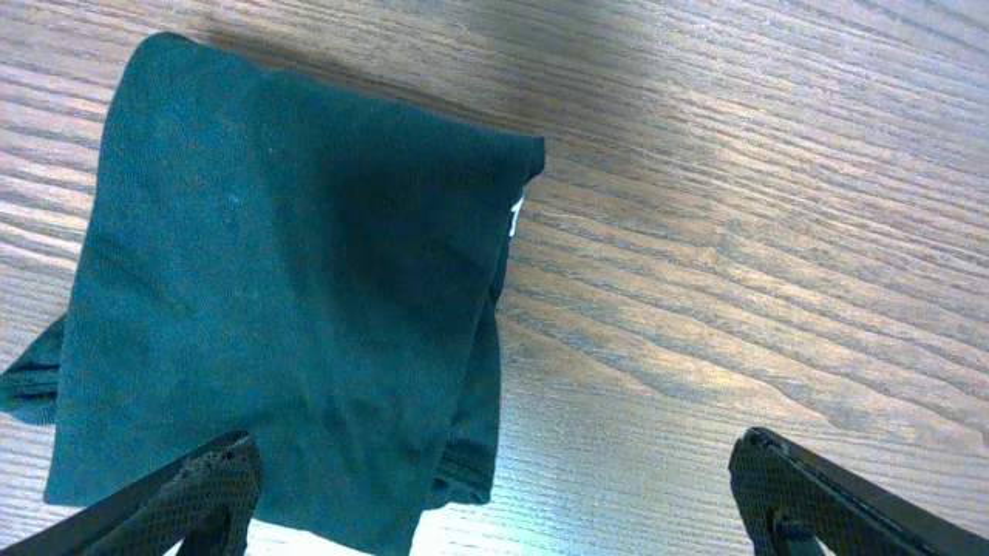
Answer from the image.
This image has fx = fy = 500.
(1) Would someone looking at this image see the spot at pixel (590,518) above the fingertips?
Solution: no
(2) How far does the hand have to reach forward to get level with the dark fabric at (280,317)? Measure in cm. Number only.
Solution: 8.5
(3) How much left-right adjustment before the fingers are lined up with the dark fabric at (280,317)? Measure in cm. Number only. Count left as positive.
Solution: 7.8
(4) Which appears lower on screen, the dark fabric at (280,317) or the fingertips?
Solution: the fingertips
